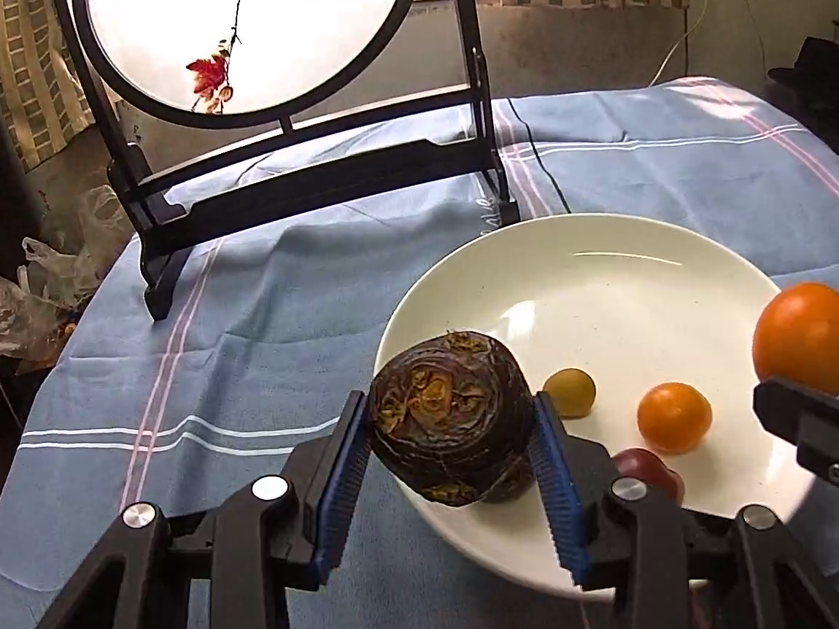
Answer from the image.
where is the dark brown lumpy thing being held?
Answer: it's between the two gripper jaws, over the edge of the plate.
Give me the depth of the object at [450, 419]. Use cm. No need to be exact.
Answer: about 10 centimetres
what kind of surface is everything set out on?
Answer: it's a table covered with a blue cloth that has white and pink stripes.
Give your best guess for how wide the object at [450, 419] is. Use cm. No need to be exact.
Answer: about 4 centimetres
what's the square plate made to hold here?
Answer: the plate is round, not square
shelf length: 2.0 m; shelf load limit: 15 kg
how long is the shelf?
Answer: the shelf is 2.0 m long.
